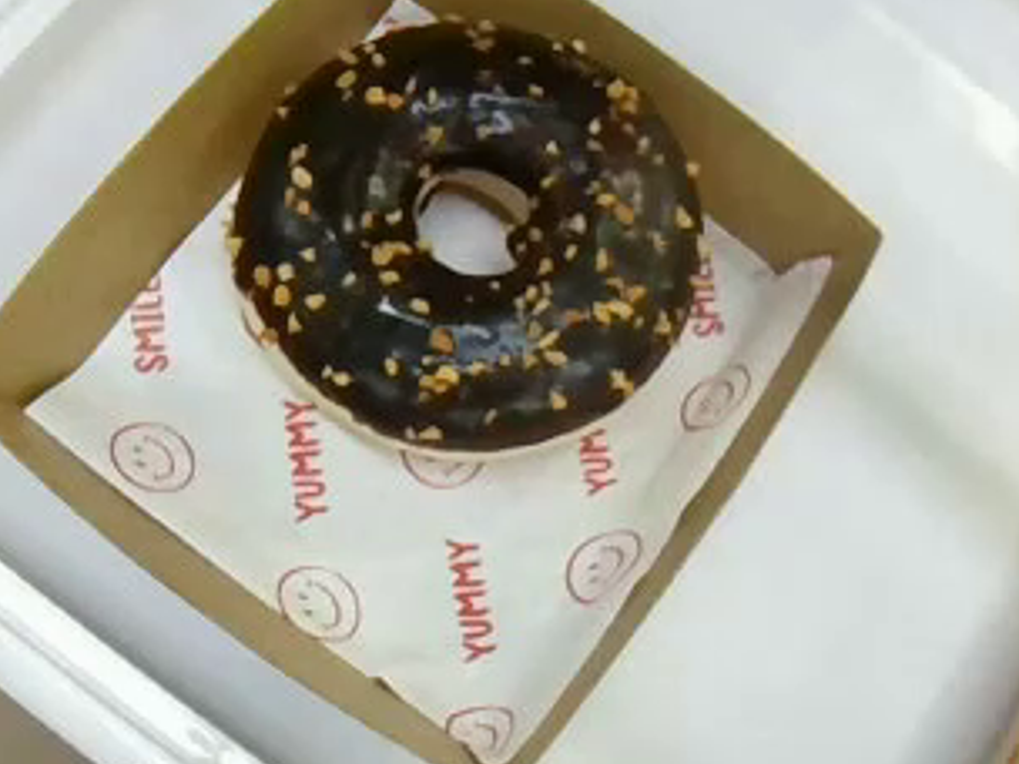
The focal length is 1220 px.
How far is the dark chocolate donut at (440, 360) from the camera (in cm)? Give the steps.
True size: about 8.9 cm
Edges: (243, 181), (688, 292)
Size in pixels = sqrt((688 - 243)^2 + (292 - 181)^2) = 459 px
Depth = focal length * true size / size in pixels = 1220 * 8.9 / 459 = 23.7 cm
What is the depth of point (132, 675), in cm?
21.9
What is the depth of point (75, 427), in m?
0.238
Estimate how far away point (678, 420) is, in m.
0.254
